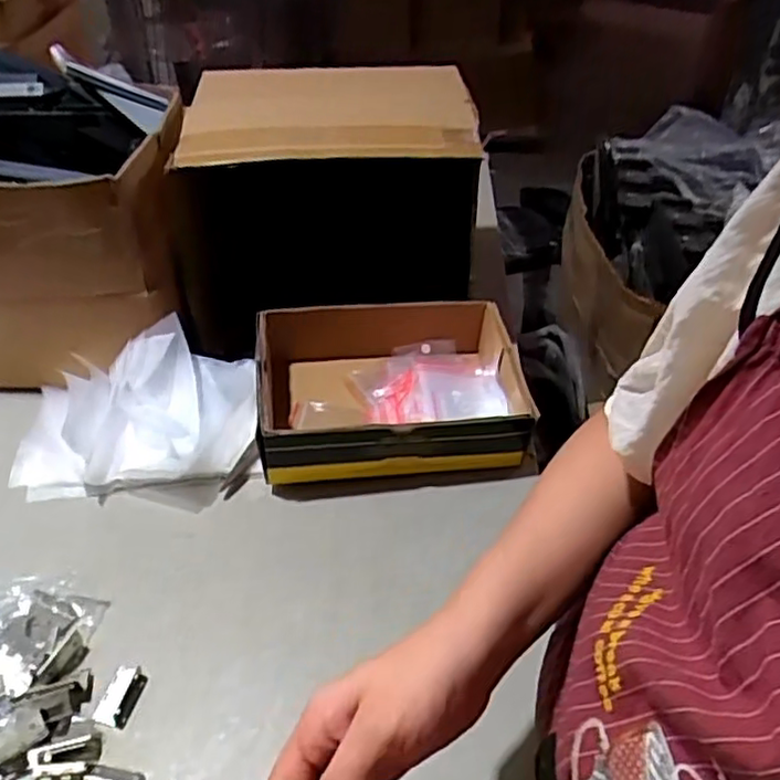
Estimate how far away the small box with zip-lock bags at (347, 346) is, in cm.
71.2
